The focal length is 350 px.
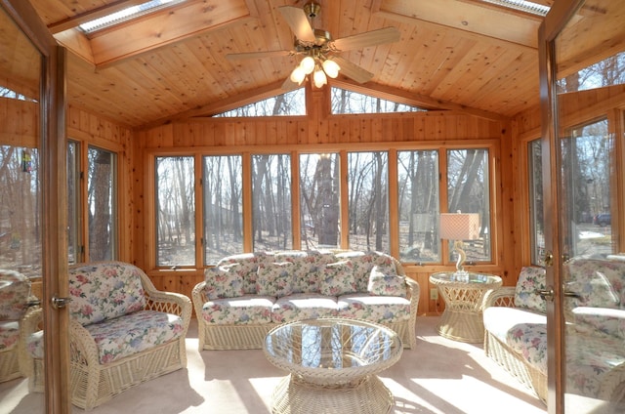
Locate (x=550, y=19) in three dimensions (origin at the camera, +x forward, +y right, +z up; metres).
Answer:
(1.52, 1.02, 0.81)

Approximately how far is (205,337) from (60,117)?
2.48 metres

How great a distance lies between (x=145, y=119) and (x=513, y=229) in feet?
15.4

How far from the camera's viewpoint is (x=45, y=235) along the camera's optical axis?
1.42 meters

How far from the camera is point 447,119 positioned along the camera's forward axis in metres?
4.43

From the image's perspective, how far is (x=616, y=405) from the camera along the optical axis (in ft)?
3.65

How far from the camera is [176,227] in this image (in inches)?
179

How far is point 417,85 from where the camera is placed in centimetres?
416

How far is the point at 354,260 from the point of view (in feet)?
12.8

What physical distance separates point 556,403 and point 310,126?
3.68 meters

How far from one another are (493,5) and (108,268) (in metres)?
3.74

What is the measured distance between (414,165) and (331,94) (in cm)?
140

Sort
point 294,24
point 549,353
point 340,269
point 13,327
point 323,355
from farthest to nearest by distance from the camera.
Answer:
point 340,269 → point 323,355 → point 294,24 → point 549,353 → point 13,327

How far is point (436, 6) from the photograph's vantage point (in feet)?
8.87

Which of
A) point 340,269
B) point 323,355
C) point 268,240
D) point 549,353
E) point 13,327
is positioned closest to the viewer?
point 13,327

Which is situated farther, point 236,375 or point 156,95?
point 156,95

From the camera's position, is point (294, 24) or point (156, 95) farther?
point (156, 95)

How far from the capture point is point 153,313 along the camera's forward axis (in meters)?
3.06

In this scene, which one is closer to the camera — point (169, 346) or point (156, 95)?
point (169, 346)

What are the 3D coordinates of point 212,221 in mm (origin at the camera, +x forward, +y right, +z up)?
(4523, -1280, -181)

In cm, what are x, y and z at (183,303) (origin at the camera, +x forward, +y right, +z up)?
(312, -114, -85)

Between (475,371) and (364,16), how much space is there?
315 cm

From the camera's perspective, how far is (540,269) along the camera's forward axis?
122 inches
